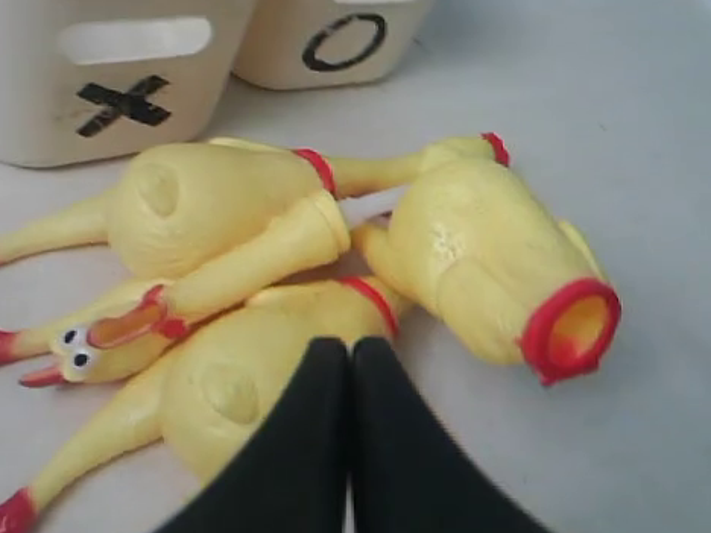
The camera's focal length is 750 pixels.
Would the small chicken at (473, 248) make it through a 20 centimetres-wide passage? Reply YES or NO.
YES
What's the physical length of the small chicken at (473, 248)?
12.0 centimetres
From the camera, how far is the small chicken at (473, 248)?
34.9 centimetres
